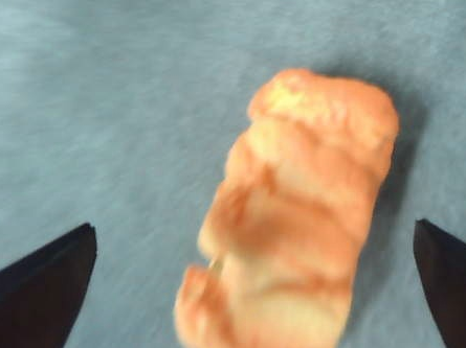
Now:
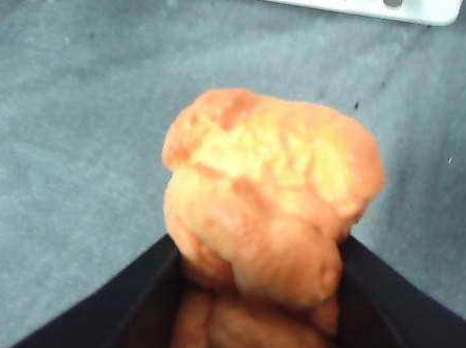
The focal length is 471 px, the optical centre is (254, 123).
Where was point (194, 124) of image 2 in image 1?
moved
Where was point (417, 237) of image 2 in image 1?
[445, 93]
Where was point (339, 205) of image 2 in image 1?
moved
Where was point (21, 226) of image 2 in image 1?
out of view
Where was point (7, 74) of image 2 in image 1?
out of view
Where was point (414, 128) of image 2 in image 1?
out of view
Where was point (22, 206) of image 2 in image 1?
out of view
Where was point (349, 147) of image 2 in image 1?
moved
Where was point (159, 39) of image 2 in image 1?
out of view
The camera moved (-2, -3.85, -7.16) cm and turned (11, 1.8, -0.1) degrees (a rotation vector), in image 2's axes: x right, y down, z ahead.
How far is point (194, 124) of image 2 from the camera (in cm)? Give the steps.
Same point in image 1: it moved, so can't triangulate
Estimated depth ≈ 11.0 cm
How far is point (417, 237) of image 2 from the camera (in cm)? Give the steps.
Same point in image 1: (445, 93)
Lens distortion: small
Without the rotation = (445, 93) rotated by (-11, -1.8, 0.1) degrees = (429, 184)
Parallax in y = 184 − 237 = -53 px
Pixels from centre = 184 − 123 = 61 px
Depth = (focal length × move down − pixels from centre × move ahead) ÷ parallax = (471 × (-3.85) − 61 × (-7.16)) ÷ (-53) = (-1813.35 − (-436.76)) ÷ (-53) = -1376.59 ÷ (-53) = 26.0 cm
